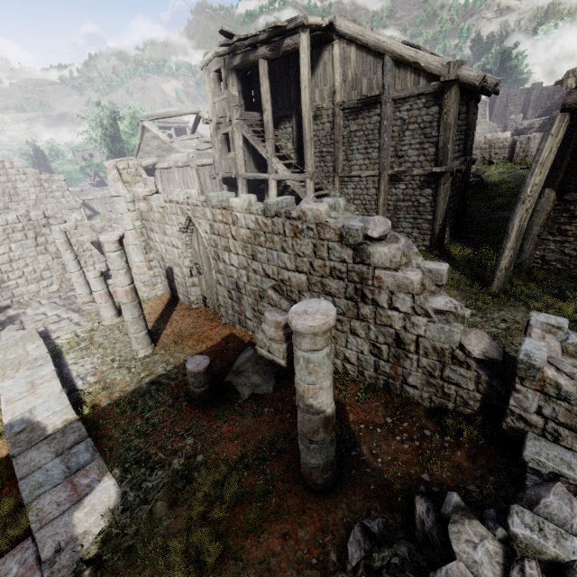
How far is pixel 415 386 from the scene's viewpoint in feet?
19.2

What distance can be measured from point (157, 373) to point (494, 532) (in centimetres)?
785

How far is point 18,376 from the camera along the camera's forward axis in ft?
27.5

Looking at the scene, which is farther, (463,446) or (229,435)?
(229,435)

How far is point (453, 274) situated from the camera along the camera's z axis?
10609 mm

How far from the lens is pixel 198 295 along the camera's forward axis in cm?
1135

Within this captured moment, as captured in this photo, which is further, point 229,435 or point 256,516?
point 229,435

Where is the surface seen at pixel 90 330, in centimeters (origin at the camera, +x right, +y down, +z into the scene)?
(-767, 162, 1118)

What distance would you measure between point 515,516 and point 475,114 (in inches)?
648

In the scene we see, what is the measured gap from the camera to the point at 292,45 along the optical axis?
1139cm

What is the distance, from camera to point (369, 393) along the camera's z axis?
6.41m

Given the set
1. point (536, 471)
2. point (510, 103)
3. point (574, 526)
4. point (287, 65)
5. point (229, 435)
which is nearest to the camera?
point (574, 526)

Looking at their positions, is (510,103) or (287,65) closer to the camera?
(287,65)

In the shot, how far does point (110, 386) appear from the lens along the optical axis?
26.3ft

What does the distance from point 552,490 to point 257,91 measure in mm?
18181

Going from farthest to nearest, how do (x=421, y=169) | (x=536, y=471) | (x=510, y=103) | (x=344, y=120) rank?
(x=510, y=103) > (x=344, y=120) > (x=421, y=169) > (x=536, y=471)

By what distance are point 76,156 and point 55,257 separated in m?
41.0

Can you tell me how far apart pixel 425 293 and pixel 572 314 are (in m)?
5.65

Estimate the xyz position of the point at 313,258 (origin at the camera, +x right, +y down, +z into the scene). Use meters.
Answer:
(0.55, -0.67, 6.38)

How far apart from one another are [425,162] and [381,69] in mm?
4148

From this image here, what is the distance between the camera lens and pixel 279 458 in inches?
212

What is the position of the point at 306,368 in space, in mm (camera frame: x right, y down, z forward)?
(219, 992, 3588)

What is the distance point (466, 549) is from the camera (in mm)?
3143
